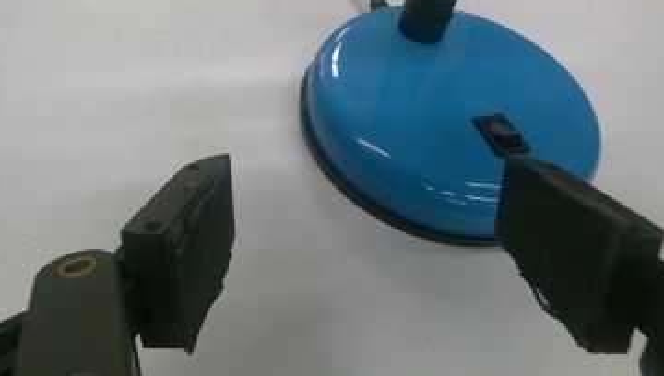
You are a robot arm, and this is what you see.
Operator: If I'm looking through this camera, how far away is the spot at pixel (631,37)? [cm]
Robot: 28.0 centimeters
Operator: Please tell me the depth of the spot at pixel (653,23) as seen from the camera. [cm]
Robot: 29.7 centimeters
Operator: From the camera, how far is the spot at pixel (624,187)? [cm]
Robot: 19.4 centimeters
Operator: What distance separates the spot at pixel (10,117) from the camera? [cm]
Robot: 16.7 centimeters
Operator: Depth estimate for the spot at pixel (408,163), please. [cm]
Robot: 15.3 centimeters
Operator: What's the depth to the spot at pixel (120,183)? [cm]
Robot: 15.6 centimeters
Operator: Next, the distance between the spot at pixel (653,23) and the spot at pixel (10,117). [cm]
Robot: 41.0 centimeters
Operator: What's the range from the camera to the spot at pixel (552,325)? [cm]
Robot: 14.7 centimeters
